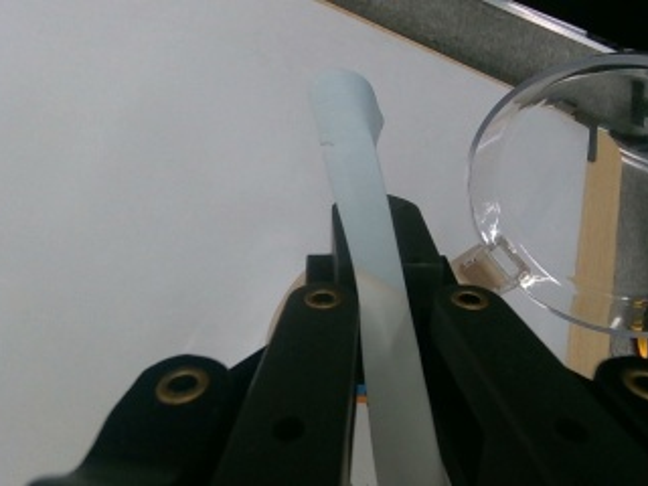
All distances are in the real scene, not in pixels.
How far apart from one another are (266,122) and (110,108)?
89 mm

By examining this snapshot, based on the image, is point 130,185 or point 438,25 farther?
point 438,25

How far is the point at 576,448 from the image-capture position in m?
0.049

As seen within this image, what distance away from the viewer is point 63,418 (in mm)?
202

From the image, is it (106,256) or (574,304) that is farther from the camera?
(106,256)

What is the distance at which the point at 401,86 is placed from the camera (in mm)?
306

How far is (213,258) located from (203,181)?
0.046m

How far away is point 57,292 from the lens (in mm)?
219

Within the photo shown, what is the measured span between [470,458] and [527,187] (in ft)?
0.901

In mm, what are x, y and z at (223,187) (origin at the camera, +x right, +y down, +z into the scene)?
(-57, -32, 255)

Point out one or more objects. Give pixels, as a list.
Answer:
- clear round dish (622,191)
- pale strip (353,152)

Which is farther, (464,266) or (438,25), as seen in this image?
(438,25)

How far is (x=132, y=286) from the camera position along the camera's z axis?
227mm

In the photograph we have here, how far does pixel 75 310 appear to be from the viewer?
0.218 metres

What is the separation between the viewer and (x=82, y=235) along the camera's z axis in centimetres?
23.1

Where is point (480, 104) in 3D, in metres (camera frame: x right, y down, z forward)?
(0.115, -0.101, 0.315)

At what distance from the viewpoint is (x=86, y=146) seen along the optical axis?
24.7 centimetres

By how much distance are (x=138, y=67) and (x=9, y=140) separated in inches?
3.22
